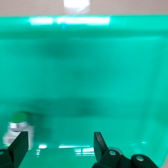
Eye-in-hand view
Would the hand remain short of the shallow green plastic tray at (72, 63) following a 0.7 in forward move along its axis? Yep
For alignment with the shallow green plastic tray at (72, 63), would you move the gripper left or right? Right
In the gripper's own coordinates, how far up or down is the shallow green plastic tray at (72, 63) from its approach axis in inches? Up: 3.6 in
